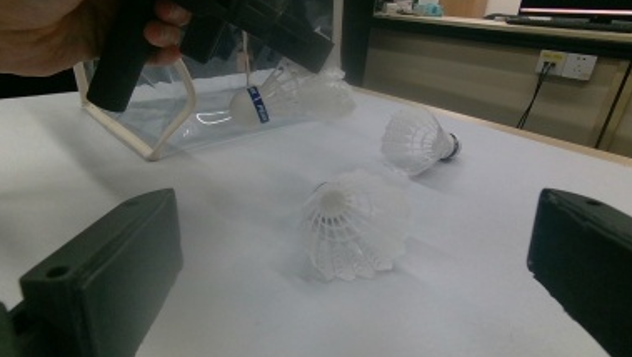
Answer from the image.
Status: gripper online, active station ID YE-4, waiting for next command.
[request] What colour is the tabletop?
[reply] The tabletop is white.
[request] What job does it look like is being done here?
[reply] It looks like shuttlecocks are being picked up and put into a clear container.
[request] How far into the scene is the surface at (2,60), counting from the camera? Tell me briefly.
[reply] The camera is 196 mm from the surface at (2,60).
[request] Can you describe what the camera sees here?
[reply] Several white shuttlecocks are on a white table, between the dark jaws of a gripper and beyond them. At the upper left, a hand holds a dark device next to a clear container with pale edging. A desk and a wall socket with a plug can be seen in the background.
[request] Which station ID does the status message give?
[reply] Station YE-4
